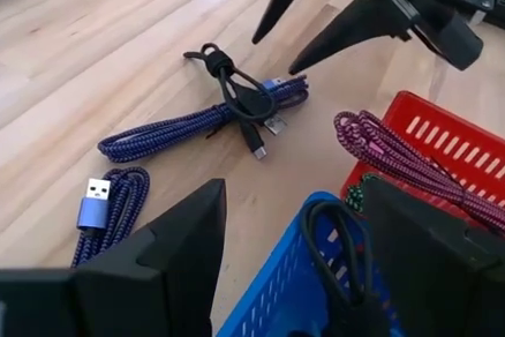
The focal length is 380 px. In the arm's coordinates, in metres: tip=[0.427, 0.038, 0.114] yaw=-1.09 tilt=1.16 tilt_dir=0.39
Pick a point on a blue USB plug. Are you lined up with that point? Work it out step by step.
Blue USB plug: pixel (95, 203)
Going straight down, the gripper lands at: (258, 285)
Error right in the image ≈ -0.085 m
Error up in the image ≈ 0.054 m
Image right, in the arm's axes = (cos(yaw), sin(yaw)) = (cos(-1.09), sin(-1.09)) = (0.462, -0.887)
Image up, in the arm's axes = (-sin(yaw), cos(yaw)) = (0.887, 0.462)
Move = error right × image right + error up × image up = -0.085 × (0.462, -0.887) + 0.054 × (0.887, 0.462) = (0.009, 0.100) m
Target = tip + move = (0.427, 0.038) + (0.009, 0.100) = (0.436, 0.138) m
Length of the move = √(0.009² + 0.100²) = 0.100 m
Lined up (within 0.02 m)? 0.100 ≥ 0.02, so no
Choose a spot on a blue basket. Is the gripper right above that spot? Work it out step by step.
Blue basket: pixel (298, 306)
Going straight down, the gripper lands at: (258, 285)
Error right in the image ≈ 0.032 m
Error up in the image ≈ 0.014 m, ignoring height (the point only appears below the landing spot because of the viewpoint)
Image right, in the arm's axes = (cos(yaw), sin(yaw)) = (cos(-1.09), sin(-1.09)) = (0.462, -0.887)
Image up, in the arm's axes = (-sin(yaw), cos(yaw)) = (0.887, 0.462)
Move = error right × image right + error up × image up = 0.032 × (0.462, -0.887) + 0.014 × (0.887, 0.462) = (0.027, -0.022) m
Target = tip + move = (0.427, 0.038) + (0.027, -0.022) = (0.454, 0.016) m
Length of the move = √(0.027² + (-0.022)²) = 0.035 m
Lined up (within 0.02 m)? 0.035 ≥ 0.02, so no
